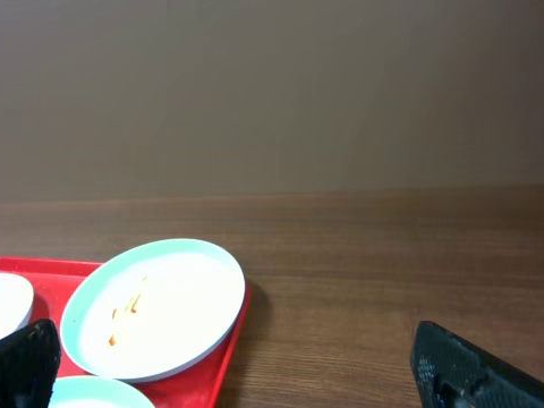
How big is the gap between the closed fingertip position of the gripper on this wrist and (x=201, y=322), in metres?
0.268

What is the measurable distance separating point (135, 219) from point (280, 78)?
0.321 meters

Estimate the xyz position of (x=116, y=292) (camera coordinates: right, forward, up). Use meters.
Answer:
(-0.170, 0.385, -0.097)

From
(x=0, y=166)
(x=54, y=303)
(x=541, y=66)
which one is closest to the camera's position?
(x=54, y=303)

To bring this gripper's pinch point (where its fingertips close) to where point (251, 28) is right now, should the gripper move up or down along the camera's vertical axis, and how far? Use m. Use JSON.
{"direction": "up", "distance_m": 0.289}

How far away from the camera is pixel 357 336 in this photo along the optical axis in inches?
13.30

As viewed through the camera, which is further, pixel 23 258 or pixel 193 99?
pixel 193 99

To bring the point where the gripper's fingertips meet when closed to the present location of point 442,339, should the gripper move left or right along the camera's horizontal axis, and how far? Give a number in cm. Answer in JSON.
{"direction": "right", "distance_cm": 4.8}

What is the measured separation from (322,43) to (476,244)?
33.4 centimetres

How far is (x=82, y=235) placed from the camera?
0.549m

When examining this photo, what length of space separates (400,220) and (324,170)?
152 millimetres

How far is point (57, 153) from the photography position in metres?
0.646

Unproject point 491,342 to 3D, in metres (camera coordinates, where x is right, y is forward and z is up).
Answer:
(0.181, 0.324, -0.116)

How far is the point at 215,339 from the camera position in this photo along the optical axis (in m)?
0.304

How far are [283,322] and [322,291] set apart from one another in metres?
0.061

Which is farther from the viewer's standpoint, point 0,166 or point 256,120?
point 0,166

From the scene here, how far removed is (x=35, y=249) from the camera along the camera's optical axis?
0.515 metres

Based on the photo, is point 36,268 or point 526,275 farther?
point 36,268

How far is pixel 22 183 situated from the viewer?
682mm

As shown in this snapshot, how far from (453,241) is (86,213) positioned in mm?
568

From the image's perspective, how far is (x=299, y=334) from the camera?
34.2cm

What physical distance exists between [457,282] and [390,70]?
31.0 centimetres

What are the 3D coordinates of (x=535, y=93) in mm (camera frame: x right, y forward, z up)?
(363, 543, 153)

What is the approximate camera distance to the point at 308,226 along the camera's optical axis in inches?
20.72

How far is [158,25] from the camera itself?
1.765ft

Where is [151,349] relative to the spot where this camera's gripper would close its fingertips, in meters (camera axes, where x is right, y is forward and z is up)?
(-0.099, 0.225, -0.096)

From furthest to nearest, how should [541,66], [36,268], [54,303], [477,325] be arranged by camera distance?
[541,66] → [36,268] → [54,303] → [477,325]
